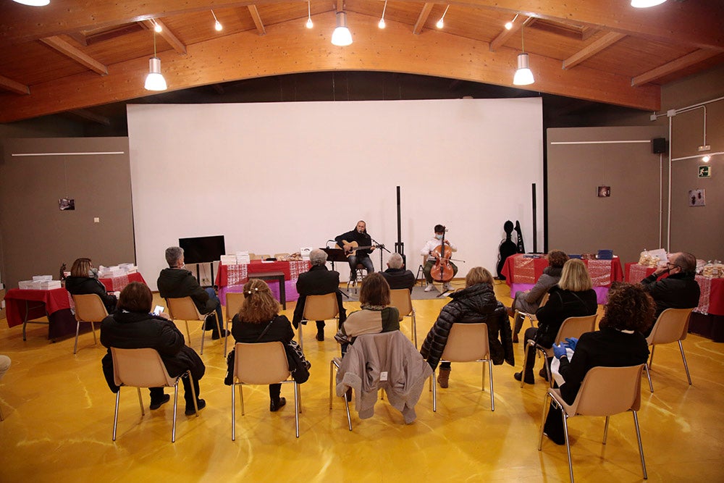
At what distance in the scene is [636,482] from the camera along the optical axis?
2.58 meters

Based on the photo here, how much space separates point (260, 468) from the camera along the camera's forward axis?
2.79 meters

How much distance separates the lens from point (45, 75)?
24.2ft

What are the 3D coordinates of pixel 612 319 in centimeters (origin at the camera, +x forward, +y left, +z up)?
(252, -137, -43)

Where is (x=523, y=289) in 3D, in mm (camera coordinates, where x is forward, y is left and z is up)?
(7137, -2511, -741)

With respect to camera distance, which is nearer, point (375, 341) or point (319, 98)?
point (375, 341)

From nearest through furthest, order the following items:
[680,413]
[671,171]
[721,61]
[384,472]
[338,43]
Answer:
[384,472], [680,413], [338,43], [721,61], [671,171]

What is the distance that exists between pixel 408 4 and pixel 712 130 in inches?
205

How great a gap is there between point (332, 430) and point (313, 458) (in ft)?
1.17

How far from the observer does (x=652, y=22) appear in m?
5.57

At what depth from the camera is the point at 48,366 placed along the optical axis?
4781mm

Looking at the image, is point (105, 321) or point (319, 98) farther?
point (319, 98)

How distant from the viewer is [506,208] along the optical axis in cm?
922

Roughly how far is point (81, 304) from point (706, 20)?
8164mm

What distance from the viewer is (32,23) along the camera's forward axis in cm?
489

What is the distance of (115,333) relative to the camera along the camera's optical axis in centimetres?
298

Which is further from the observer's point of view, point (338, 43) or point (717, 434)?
point (338, 43)

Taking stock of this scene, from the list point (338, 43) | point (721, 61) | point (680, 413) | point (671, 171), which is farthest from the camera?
point (671, 171)

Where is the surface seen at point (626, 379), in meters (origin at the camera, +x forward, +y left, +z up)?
(2.51, -1.45, -0.75)

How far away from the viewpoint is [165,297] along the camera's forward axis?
16.0 feet

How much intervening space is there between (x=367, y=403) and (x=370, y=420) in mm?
372

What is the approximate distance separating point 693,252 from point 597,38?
3937 millimetres

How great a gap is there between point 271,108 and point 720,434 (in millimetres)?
8049
